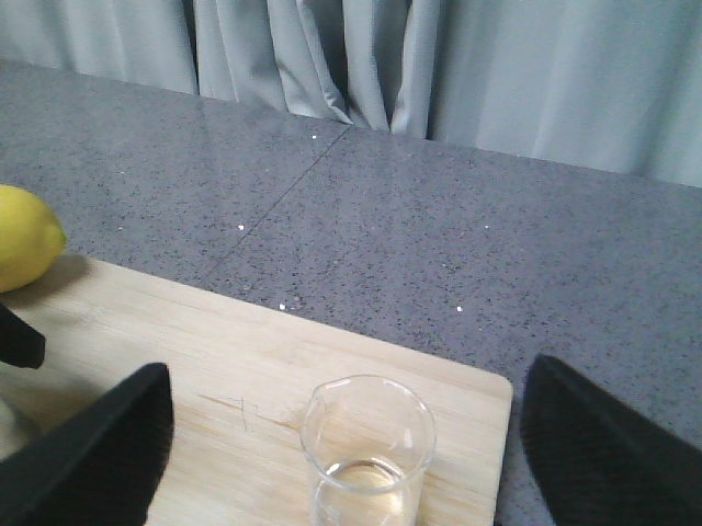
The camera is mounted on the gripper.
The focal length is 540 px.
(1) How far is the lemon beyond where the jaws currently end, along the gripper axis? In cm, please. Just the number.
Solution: 20.0
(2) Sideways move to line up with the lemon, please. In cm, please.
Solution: 18.3 left
